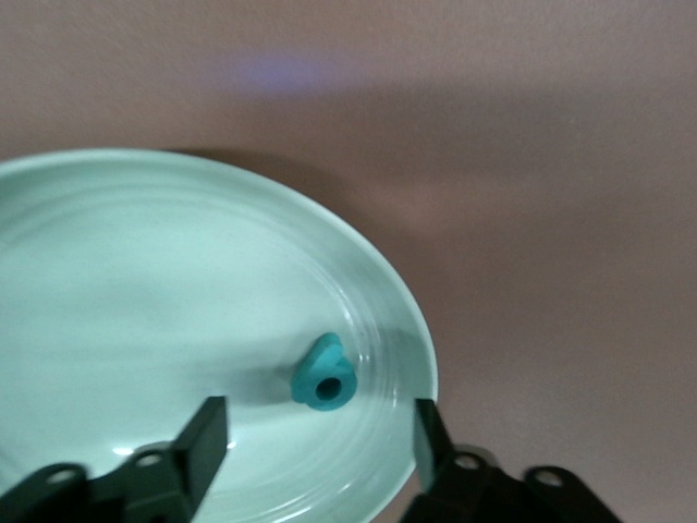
camera to pixel <557, 269> distance pls
[centimeters]
17.8
Which sits closer to the camera, pixel <307, 151> or pixel <331, 498>, in this frame?
pixel <307, 151>
Range to pixel <180, 278>, in centimeters?
15.1
